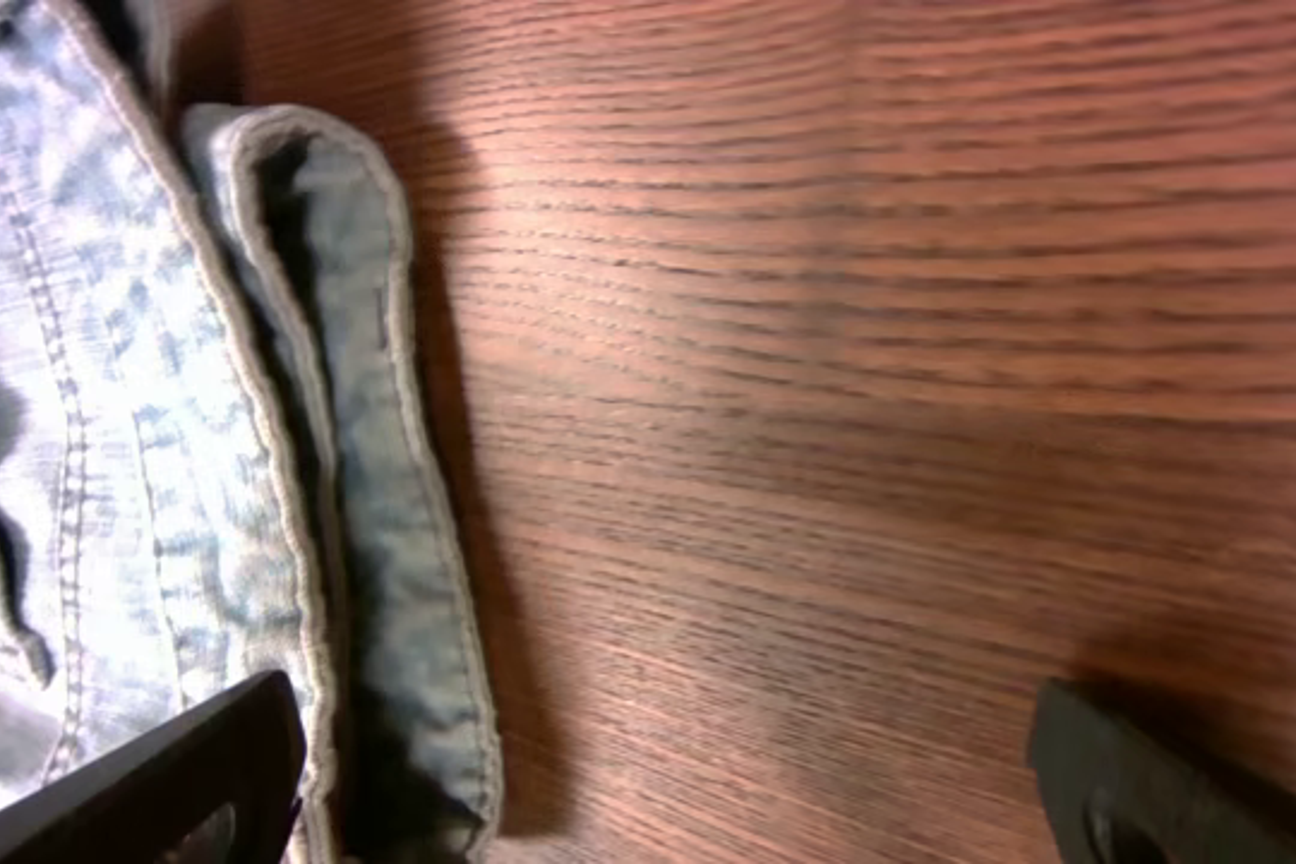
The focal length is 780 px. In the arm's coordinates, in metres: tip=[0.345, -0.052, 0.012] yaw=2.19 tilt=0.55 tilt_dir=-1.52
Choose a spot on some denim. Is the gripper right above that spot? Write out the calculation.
Denim: at (188, 517)
Where the gripper would land: (762, 640)
Error right in the picture ≈ -0.115 m
Error up in the picture ≈ 0.008 m
Picture right, in the arm's axes = (cos(yaw), sin(yaw)) = (cos(2.19), sin(2.19)) = (-0.580, 0.814)
Picture up, in the arm's axes = (-sin(yaw), cos(yaw)) = (-0.814, -0.580)
Move = error right × picture right + error up × picture up = -0.115 × (-0.580, 0.814) + 0.008 × (-0.814, -0.580) = (0.060, -0.098) m
Goal = tip + move = (0.345, -0.052) + (0.060, -0.098) = (0.405, -0.150) m
Distance to move = √(0.060² + (-0.098)²) = 0.115 m
Lined up (within 0.02 m)? 0.115 ≥ 0.02, so no
